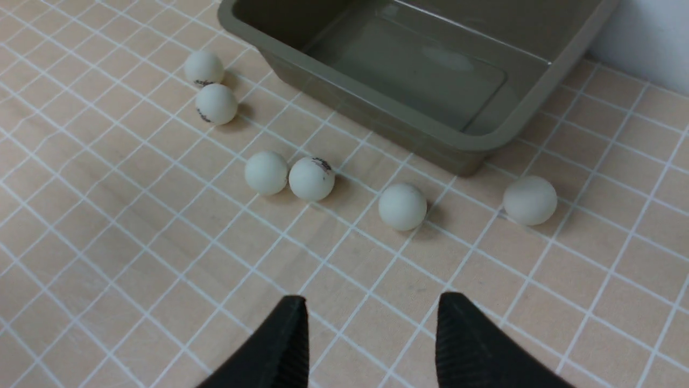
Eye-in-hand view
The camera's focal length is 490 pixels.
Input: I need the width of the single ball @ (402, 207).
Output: I'd put it at 4.0 centimeters.
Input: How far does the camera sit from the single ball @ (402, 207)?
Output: The camera is 39.1 centimeters from the single ball @ (402, 207).
